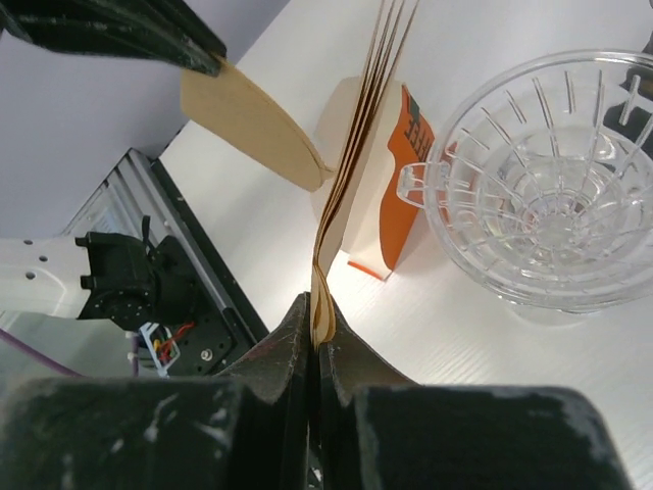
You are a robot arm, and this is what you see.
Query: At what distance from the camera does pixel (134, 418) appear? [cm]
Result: Its depth is about 3.1 cm.
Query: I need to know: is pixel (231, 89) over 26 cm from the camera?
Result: Nope.
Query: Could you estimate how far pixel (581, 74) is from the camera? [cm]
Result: I'd estimate 15.8 cm.
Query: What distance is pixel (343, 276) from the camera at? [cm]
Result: Estimated at 42.2 cm.
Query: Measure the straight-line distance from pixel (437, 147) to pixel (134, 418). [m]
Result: approx 0.175 m
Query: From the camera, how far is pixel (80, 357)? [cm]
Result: I'd estimate 58.9 cm.
